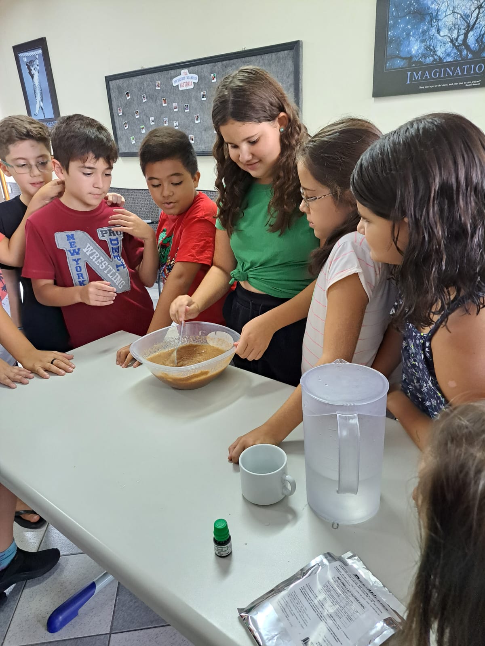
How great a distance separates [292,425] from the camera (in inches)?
32.4

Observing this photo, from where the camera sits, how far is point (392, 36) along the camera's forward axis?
7.51 ft

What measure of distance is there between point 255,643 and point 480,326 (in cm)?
54

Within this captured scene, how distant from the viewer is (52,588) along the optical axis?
4.46ft

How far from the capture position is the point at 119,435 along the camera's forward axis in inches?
34.9

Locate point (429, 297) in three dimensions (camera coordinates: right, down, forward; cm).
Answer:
(30, -4, 69)

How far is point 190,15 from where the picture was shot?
3.12 metres

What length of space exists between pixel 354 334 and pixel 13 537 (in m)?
1.26

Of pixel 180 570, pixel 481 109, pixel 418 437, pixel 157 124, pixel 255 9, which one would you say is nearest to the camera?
pixel 180 570

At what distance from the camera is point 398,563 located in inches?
22.9

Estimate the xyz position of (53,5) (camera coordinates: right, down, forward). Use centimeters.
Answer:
(-172, -289, 388)

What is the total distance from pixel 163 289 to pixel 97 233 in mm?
305

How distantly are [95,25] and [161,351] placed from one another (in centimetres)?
381

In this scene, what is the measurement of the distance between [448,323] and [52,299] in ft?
4.09

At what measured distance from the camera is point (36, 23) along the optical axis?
161 inches

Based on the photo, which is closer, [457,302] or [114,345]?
[457,302]

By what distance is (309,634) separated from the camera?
490 mm

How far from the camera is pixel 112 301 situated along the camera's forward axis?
54.7 inches

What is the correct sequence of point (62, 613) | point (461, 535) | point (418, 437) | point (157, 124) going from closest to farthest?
point (461, 535)
point (418, 437)
point (62, 613)
point (157, 124)

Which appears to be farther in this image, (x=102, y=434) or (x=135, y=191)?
(x=135, y=191)

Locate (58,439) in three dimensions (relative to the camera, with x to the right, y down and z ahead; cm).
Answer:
(-38, 24, 89)

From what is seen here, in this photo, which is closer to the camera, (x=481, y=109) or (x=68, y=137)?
(x=68, y=137)

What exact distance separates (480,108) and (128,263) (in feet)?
6.41
